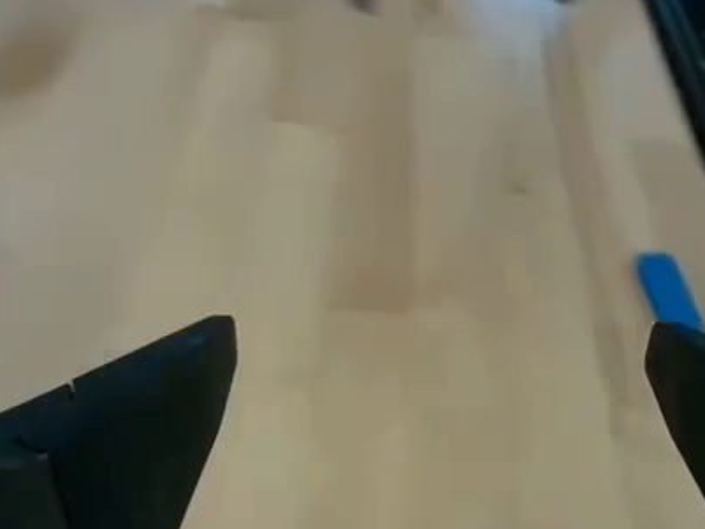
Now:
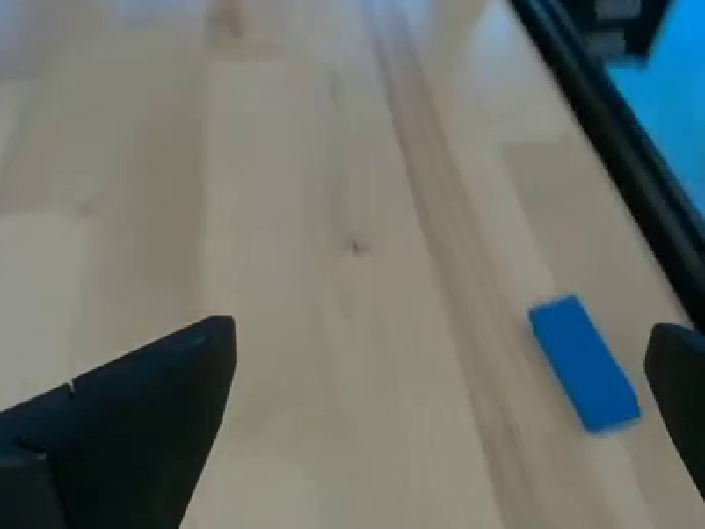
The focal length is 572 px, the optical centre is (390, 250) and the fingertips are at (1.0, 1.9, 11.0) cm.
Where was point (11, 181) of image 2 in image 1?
[279, 100]
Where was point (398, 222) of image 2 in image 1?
[549, 179]
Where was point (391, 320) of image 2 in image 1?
[540, 244]
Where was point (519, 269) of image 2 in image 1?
[632, 229]
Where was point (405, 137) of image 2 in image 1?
[558, 120]
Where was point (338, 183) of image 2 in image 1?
[508, 143]
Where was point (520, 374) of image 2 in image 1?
[625, 297]
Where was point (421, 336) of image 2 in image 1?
[560, 259]
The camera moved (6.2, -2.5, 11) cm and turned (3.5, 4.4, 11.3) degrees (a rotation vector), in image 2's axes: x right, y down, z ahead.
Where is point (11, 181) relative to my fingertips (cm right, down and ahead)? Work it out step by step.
Same point in image 1: (279, 100)
Lens distortion: small
With the camera's turn undone = (279, 100) rotated by (-3.5, -4.4, -11.3) degrees = (210, 163)
Shift in x = 210 - 11 = 199 px
Pixels from centre = 210 - 390 = -180 px
Depth = (focal length * move right - pixels from centre * move ahead) / shift = (572 * 6.2 - (-180) * 11) / 199 = (3546.4 - (-1980)) / 199 = 5526.4 / 199 = 27.8 cm
Right of the camera ≈ -18.7 cm
Down from the camera ≈ -3.4 cm
From the fingertips = (right, down, depth) - fingertips = (-18.7, -3.4, 27.8) - (1.0, 1.9, 11.0) = (-19.7, -5.3, 16.8) cm
If I closed now, would that point be between the fingertips? no
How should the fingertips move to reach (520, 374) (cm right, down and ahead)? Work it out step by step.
Same point in image 1: (625, 297)
Lens distortion: small
With the camera's turn undone = (625, 297) rotated by (-3.5, -4.4, -11.3) degrees = (584, 289)
Shift in y = 289 - 374 = -85 px
Pixels from centre = 289 - 250 = 39 px
Depth = (focal length * move down - pixels from centre * move ahead) / shift = (572 * (-2.5) - 39 * 11) / (-85) = (-1430 - 429) / (-85) = -1859 / (-85) = 21.9 cm
Right of the camera = (x - centre x) * depth / focal length = (520 - 390) * 21.9 / 572 = 5.0 cm
Down from the camera = (y - centre y) * depth / focal length = (374 - 250) * 21.9 / 572 = 4.7 cm
From the fingertips = (right, down, depth) - fingertips = (5.0, 4.7, 21.9) - (1.0, 1.9, 11.0) = (4.0, 2.8, 10.9) cm
If I closed now, would that point be between the fingertips? no
